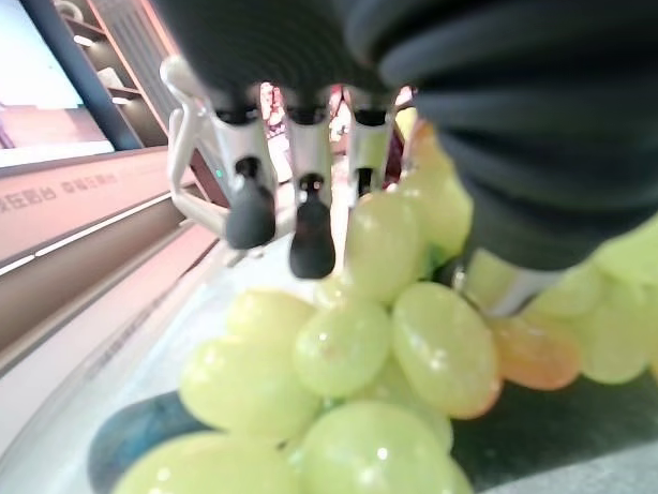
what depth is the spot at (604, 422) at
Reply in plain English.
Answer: The distance from the camera to the spot at (604, 422) comes out to 83 millimeters.
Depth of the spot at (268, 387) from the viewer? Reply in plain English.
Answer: Looking through the camera, the spot at (268, 387) is about 94 millimeters away.
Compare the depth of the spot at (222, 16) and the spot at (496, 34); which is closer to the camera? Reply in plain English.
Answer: The spot at (222, 16) and the spot at (496, 34) differ in depth, and the closer of them is the spot at (496, 34).
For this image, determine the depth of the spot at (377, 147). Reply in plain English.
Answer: Relative to the camera, the spot at (377, 147) sits at a depth of 120 millimeters.
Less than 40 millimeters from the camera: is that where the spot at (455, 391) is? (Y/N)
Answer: N.
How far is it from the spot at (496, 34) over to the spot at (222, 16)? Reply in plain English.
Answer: As the crow flies, the spot at (496, 34) to the spot at (222, 16) is 50 millimeters.
